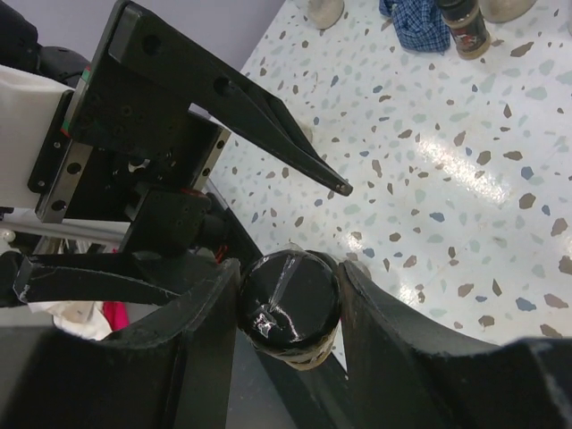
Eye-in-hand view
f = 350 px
The camera depth at pixel [457, 48] is 18.0 in.
Measured in 3D, the distance from pixel [504, 175] to pixel [256, 172] is 16.2 in.
Ranking pixel [95, 391] and pixel [270, 372] by depth, the farther comes out as pixel [270, 372].
The distance from the camera to pixel [256, 172] is 26.2 in.
The distance between the camera and pixel [390, 49] comes out to 21.2 in.
The camera sees pixel [269, 346] at a depth of 5.0 in.
